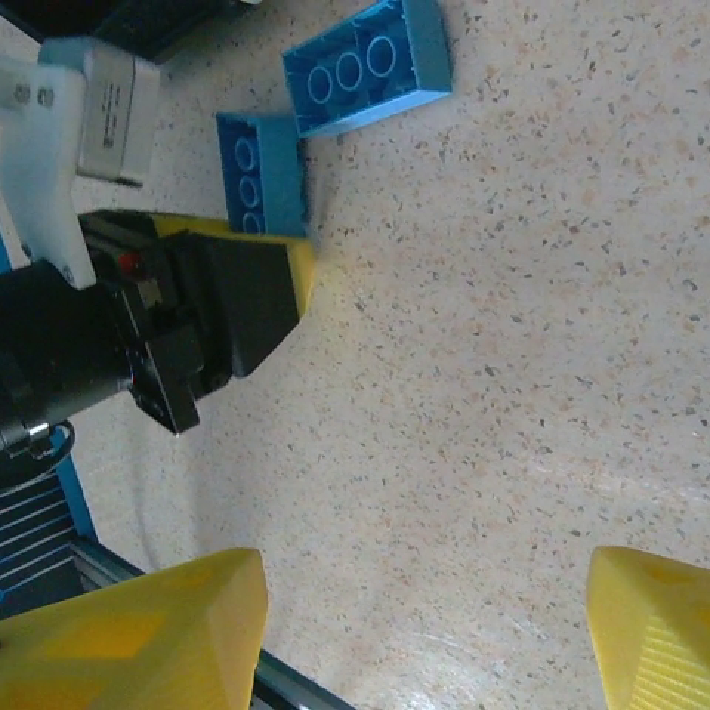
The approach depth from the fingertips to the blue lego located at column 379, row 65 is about 15.9 cm.
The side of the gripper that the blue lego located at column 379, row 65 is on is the left.
